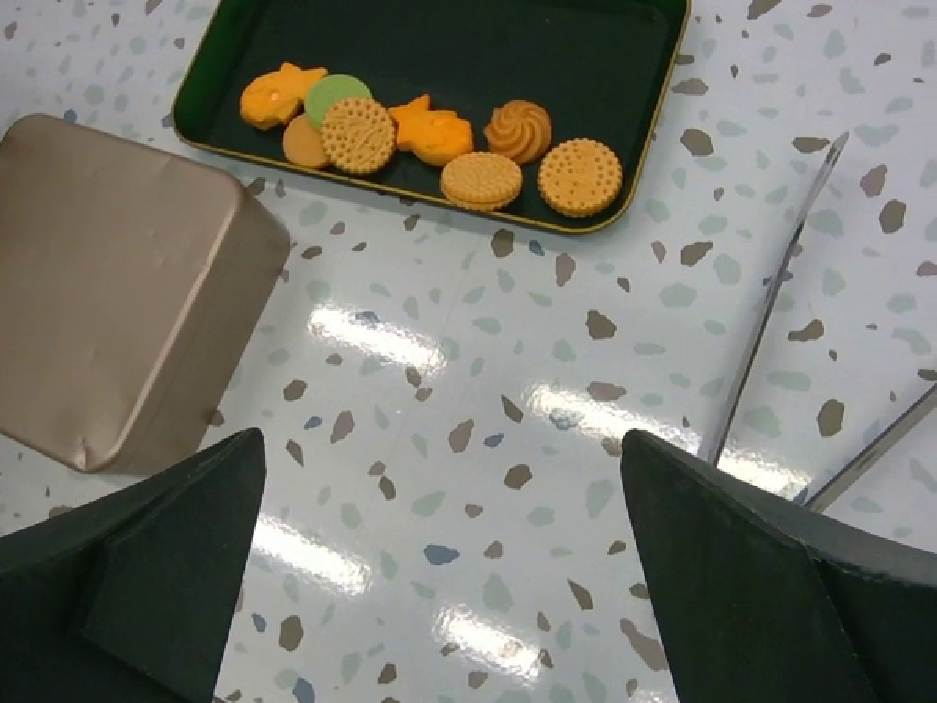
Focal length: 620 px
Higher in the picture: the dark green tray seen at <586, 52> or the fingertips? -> the dark green tray seen at <586, 52>
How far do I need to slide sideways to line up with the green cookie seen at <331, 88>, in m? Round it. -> left 0.07 meters
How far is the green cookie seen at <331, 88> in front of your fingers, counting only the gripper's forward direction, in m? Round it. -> ~0.32 meters
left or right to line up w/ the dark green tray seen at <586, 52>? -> right
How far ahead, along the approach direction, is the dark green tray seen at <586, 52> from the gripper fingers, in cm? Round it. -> ~33 centimeters
